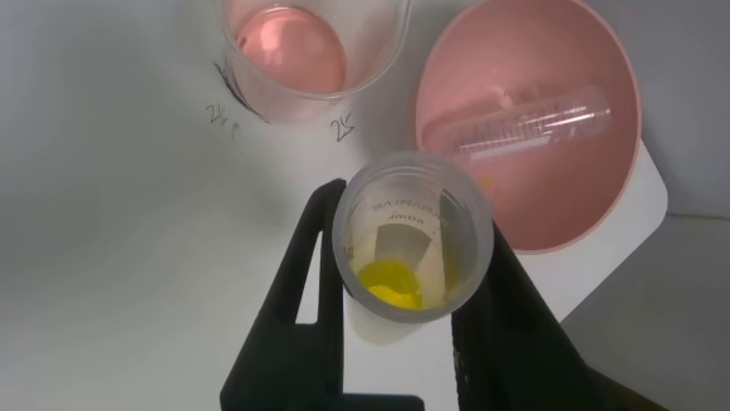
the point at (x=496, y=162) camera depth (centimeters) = 30
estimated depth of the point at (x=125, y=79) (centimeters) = 24
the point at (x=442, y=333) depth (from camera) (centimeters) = 31
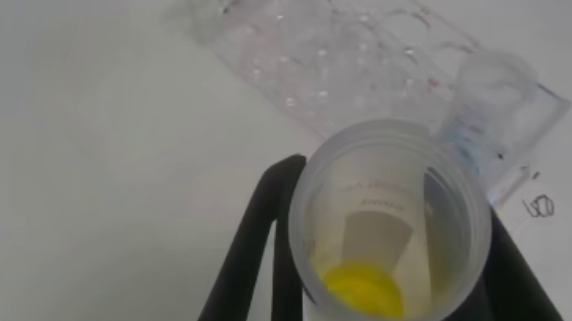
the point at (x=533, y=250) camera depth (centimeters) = 29
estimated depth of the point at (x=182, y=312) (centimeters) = 29
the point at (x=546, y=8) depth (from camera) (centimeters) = 39
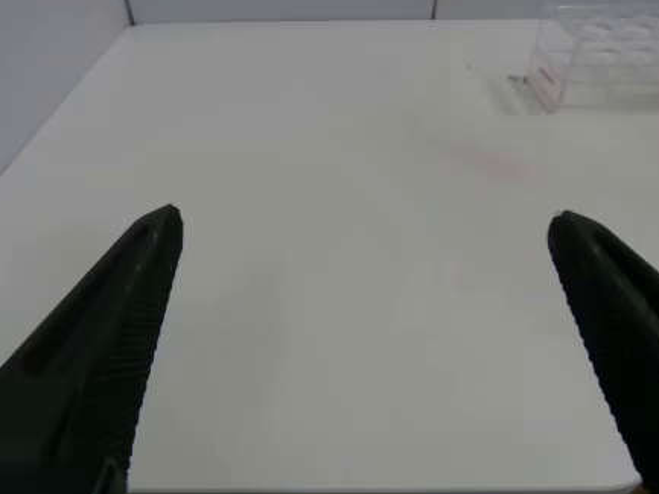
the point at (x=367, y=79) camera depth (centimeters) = 50
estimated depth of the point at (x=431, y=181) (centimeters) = 37
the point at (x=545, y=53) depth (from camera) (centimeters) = 48
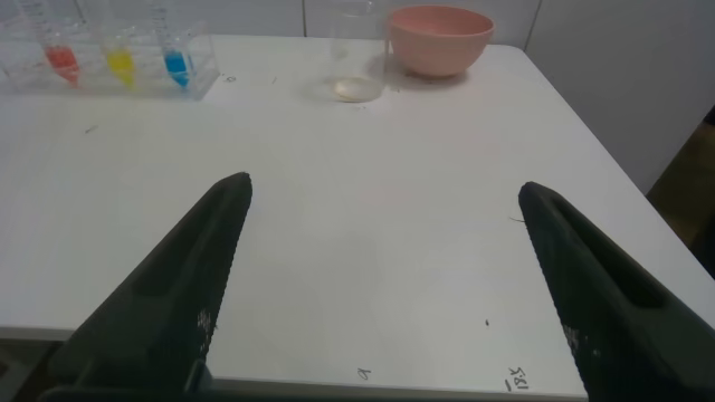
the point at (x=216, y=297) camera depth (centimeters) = 9
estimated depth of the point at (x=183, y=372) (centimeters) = 8
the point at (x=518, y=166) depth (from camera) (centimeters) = 37
